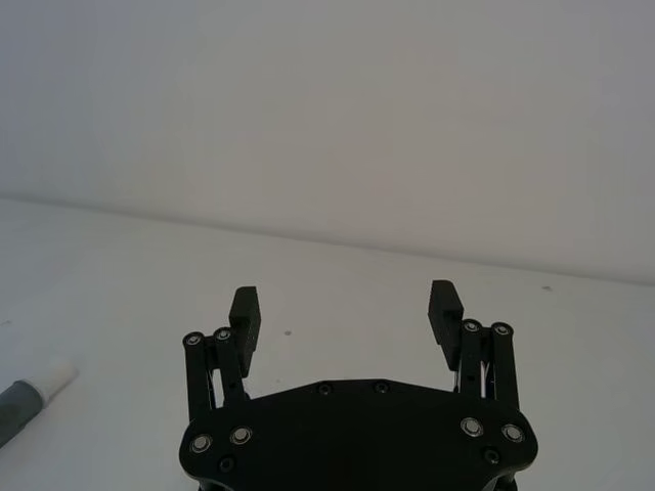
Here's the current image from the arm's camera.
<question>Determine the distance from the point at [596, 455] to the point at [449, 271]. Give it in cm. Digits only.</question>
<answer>21.2</answer>
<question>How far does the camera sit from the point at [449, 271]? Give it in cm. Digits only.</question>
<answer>44.1</answer>
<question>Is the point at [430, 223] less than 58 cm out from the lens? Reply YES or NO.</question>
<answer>YES</answer>
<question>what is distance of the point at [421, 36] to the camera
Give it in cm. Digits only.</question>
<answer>36.0</answer>
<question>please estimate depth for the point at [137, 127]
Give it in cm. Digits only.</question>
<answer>47.2</answer>
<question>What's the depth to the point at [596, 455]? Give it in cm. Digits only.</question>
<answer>26.9</answer>
